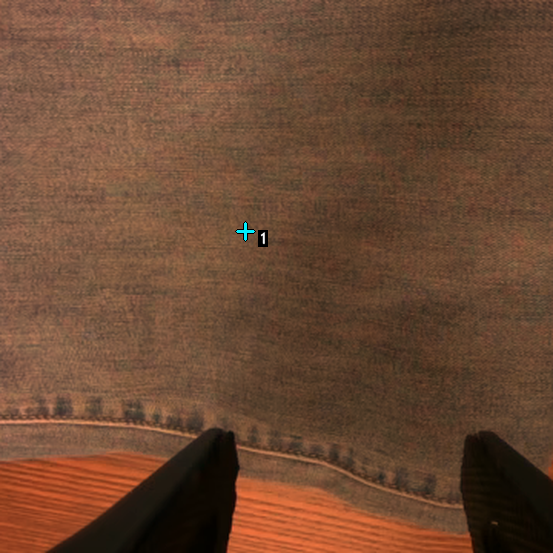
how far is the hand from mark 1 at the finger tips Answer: 10.9 cm
